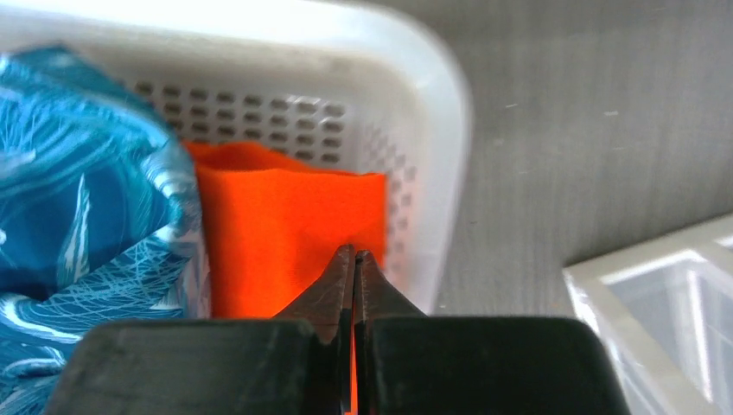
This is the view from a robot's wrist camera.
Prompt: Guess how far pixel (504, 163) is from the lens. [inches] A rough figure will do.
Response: About 9 in.

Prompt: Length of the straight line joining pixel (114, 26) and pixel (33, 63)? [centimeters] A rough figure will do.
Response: They're about 8 cm apart.

